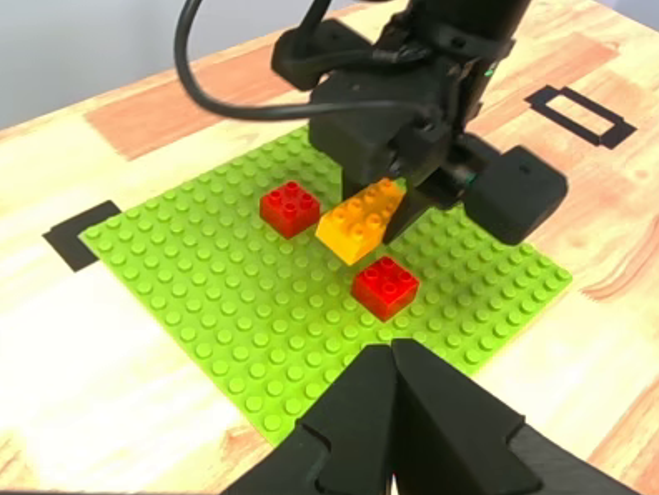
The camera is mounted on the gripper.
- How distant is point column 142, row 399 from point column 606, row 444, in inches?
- approx. 10.9 inches
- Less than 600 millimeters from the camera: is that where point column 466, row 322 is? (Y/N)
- Y
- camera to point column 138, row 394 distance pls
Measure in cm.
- approx. 37.7 centimeters
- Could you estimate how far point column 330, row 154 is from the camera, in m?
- approx. 0.332 meters
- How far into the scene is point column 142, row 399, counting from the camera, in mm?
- approx. 375 millimeters
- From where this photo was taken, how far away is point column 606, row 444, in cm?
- approx. 39.0 centimeters
